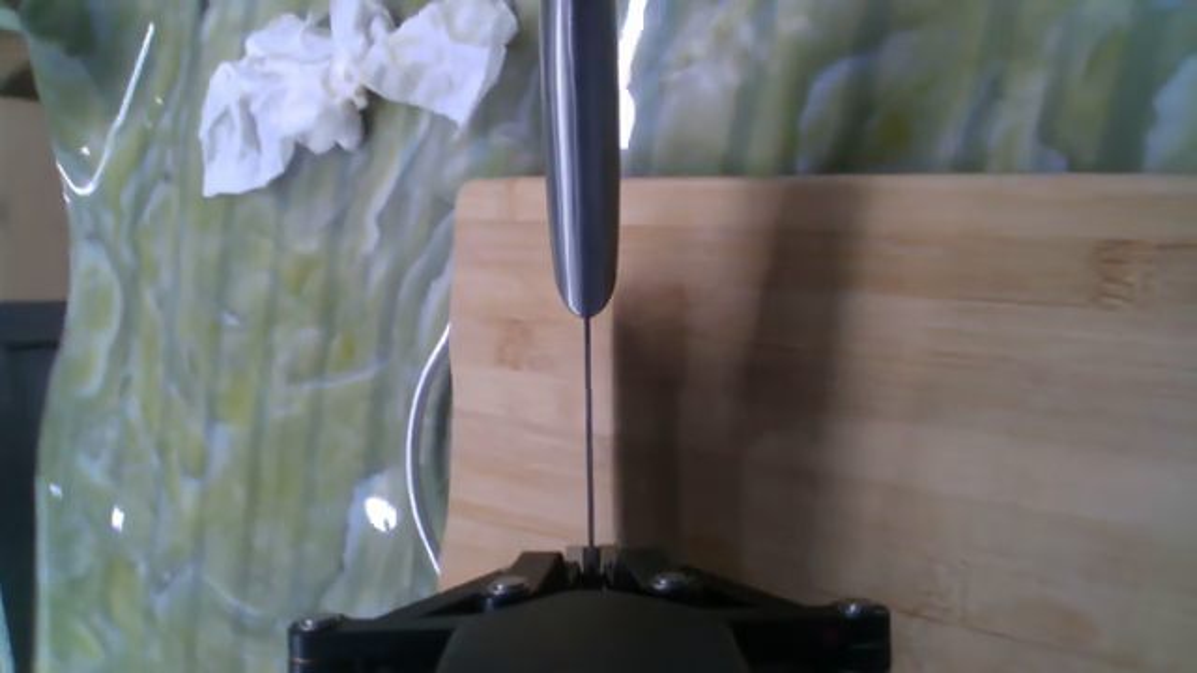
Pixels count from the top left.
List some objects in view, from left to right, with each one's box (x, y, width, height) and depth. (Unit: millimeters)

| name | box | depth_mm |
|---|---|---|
| white crumpled tissue | [198, 0, 320, 198] | 404 |
| wooden cutting board | [443, 176, 754, 497] | 261 |

